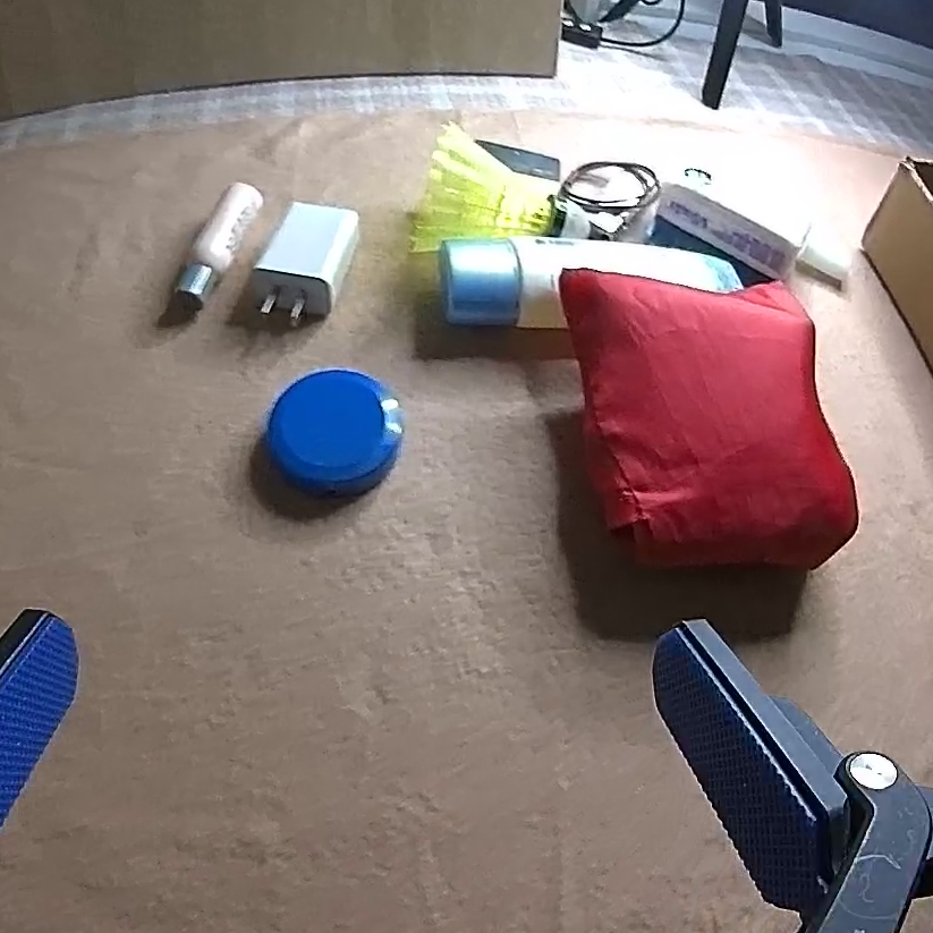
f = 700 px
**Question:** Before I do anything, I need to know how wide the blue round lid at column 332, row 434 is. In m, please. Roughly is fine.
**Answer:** 0.05m.

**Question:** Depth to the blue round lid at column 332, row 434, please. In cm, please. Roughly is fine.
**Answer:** 25cm.

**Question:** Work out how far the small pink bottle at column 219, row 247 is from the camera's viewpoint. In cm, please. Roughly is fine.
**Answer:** 30cm.

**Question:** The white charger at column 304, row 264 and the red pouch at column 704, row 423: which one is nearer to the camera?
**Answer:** The red pouch.

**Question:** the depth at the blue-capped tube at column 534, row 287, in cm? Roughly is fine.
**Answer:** 27cm.

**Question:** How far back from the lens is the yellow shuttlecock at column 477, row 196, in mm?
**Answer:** 287mm.

